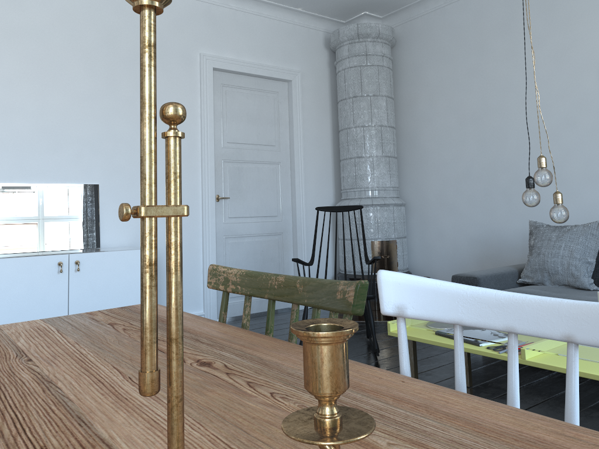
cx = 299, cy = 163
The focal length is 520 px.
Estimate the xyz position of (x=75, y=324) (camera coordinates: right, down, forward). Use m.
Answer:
(-0.47, 0.34, 1.09)

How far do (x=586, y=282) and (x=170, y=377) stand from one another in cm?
362

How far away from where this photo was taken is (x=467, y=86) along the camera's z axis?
494cm

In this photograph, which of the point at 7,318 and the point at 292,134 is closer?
the point at 7,318

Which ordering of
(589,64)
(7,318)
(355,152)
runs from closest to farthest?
(7,318)
(589,64)
(355,152)

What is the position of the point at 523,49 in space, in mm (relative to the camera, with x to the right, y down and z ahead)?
(1954, -989, 4499)

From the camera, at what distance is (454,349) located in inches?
26.8

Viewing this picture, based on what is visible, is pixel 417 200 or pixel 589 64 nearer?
pixel 589 64

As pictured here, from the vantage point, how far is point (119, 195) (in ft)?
13.8

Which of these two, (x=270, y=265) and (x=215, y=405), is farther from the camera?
(x=270, y=265)

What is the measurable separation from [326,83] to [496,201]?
86.8 inches

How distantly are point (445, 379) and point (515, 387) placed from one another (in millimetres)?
2464

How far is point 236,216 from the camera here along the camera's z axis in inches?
193

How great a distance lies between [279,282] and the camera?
990 millimetres

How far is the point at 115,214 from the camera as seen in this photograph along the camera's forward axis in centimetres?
418

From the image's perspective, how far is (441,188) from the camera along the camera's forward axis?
5.14m

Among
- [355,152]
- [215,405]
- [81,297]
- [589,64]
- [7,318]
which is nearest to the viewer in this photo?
[215,405]

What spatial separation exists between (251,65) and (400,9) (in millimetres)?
1729

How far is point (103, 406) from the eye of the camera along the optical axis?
59 centimetres

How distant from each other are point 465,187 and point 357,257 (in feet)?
4.09

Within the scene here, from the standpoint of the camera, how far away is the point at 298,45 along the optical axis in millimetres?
5533

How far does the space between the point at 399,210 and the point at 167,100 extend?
2.50 metres

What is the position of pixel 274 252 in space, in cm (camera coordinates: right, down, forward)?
(-25, 89, 513)
